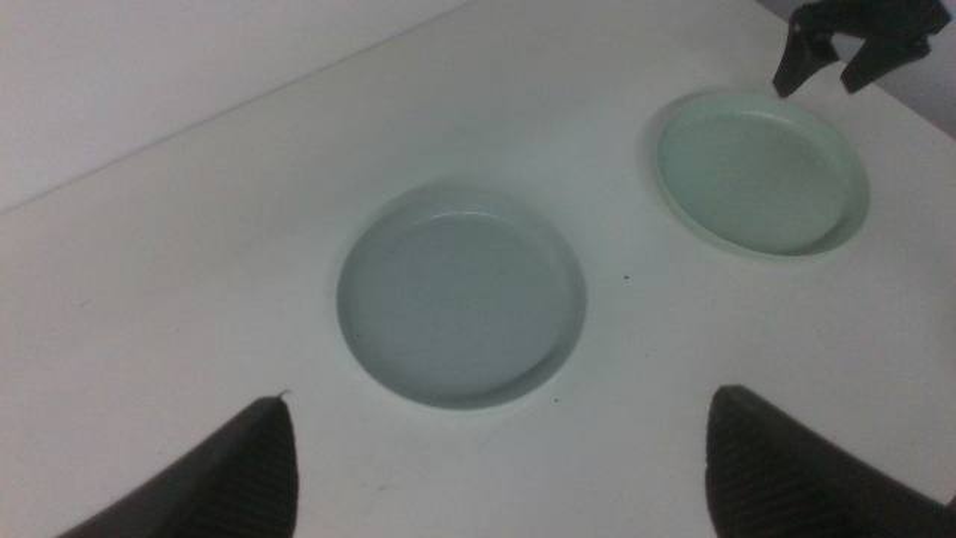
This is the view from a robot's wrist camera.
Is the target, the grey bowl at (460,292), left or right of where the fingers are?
Left
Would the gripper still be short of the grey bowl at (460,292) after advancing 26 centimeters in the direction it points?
Yes
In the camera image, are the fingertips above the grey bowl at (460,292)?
No
